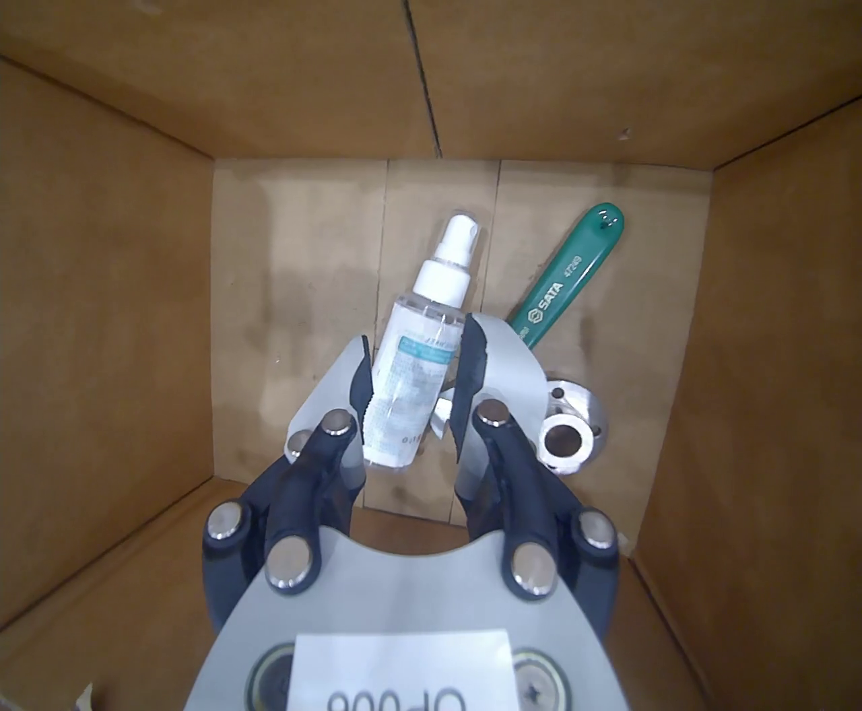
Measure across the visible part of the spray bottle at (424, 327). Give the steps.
Real span ≈ 13.4 cm
Edge pixels: (376, 465), (465, 214)
Span in pixels = √((465 - 376)² + (465 - 214)²) = 266 px
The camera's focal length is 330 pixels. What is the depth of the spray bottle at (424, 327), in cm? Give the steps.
Depth = focal length × real span / span in pixels = 330 × 13.4 / 266 = 16.6 cm
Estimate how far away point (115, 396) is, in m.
0.159
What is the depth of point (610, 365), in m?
0.175
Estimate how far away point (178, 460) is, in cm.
20.1
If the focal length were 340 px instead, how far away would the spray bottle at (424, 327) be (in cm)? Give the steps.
Depth = focal length × real span / span in pixels = 340 × 13.4 / 266 = 17.1 cm
